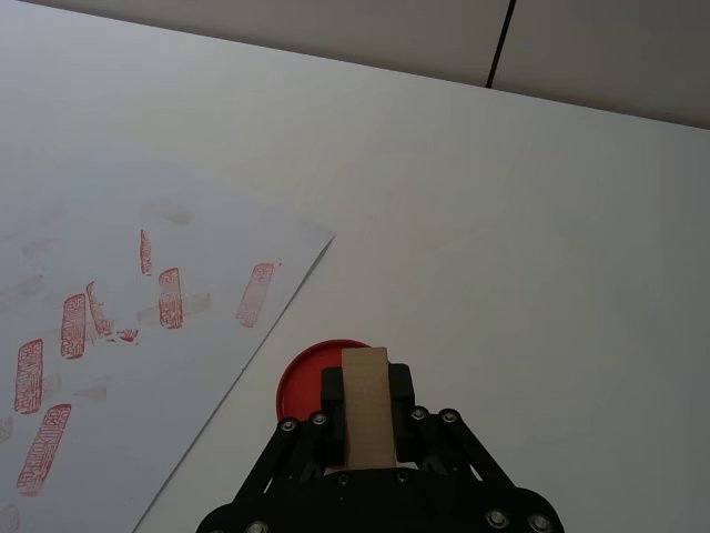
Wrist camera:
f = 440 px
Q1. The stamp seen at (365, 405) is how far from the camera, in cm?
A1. 15.2 cm.

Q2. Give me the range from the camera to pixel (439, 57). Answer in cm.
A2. 36.4 cm.

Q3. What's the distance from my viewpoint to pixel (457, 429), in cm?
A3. 13.8 cm.

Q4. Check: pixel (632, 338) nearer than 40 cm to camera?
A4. Yes.

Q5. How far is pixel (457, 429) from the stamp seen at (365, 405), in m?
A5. 0.032 m.

